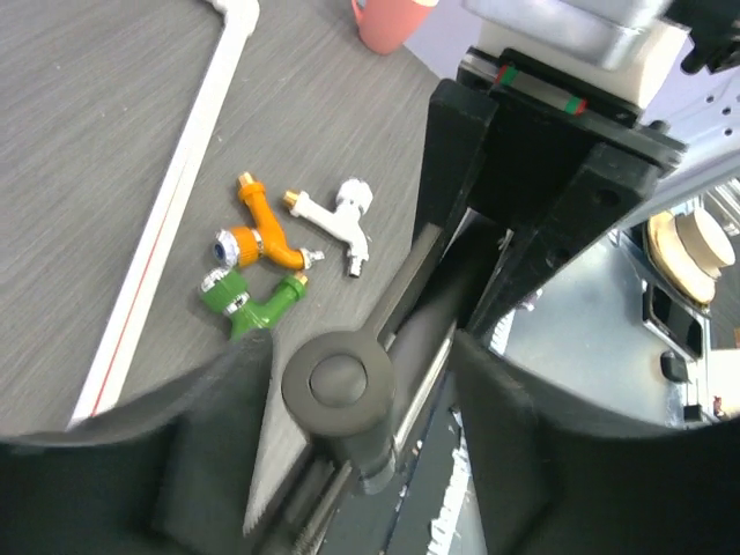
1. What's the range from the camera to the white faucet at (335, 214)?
I'd estimate 491 millimeters.
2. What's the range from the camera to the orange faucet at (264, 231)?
I'd estimate 434 millimeters.
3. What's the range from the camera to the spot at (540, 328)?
I'd estimate 623 millimeters.
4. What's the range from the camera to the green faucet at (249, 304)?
I'd estimate 398 millimeters.
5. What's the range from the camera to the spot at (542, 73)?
I'd estimate 146 millimeters.
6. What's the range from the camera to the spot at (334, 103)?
I'd estimate 582 millimeters.
